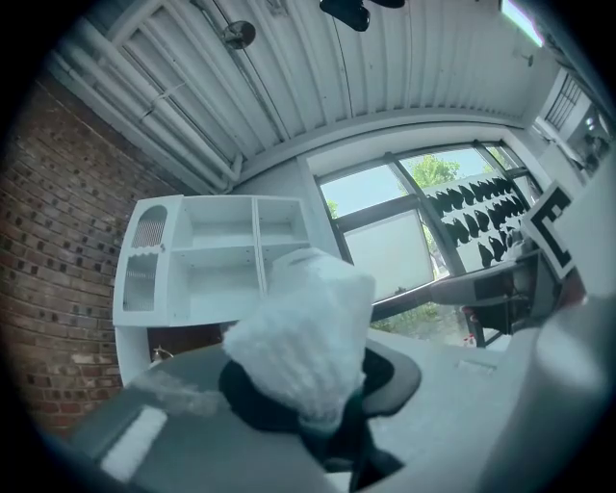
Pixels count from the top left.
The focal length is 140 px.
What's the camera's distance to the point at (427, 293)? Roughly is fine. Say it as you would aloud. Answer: thirty-six inches
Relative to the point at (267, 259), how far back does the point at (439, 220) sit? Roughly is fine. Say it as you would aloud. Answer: seven inches
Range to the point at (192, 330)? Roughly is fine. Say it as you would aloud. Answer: thirty-one inches
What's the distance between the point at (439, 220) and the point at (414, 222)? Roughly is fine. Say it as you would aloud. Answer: ten inches
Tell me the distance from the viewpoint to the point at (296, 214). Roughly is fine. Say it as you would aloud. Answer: thirty-seven inches
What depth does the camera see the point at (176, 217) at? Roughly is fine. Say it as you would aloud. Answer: twenty-two inches
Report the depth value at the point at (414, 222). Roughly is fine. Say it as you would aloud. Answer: fifty inches
